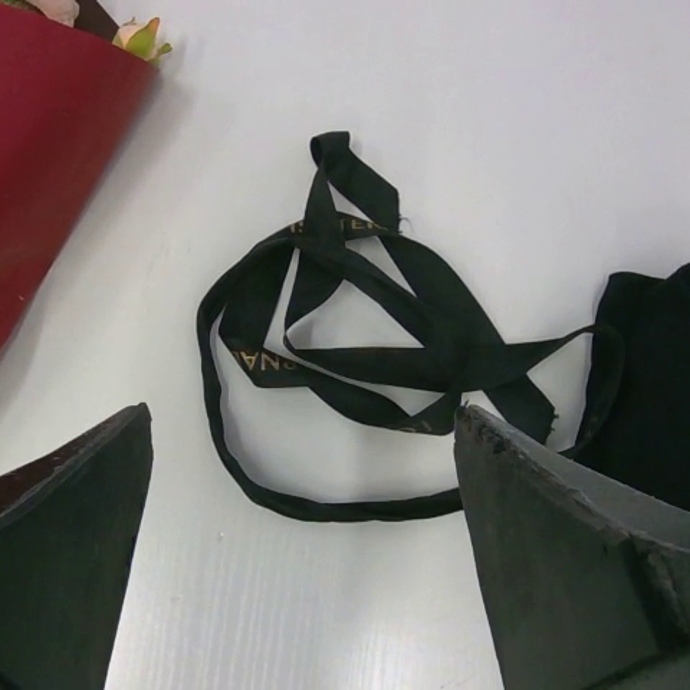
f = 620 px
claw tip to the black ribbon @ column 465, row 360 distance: 6.9 inches.
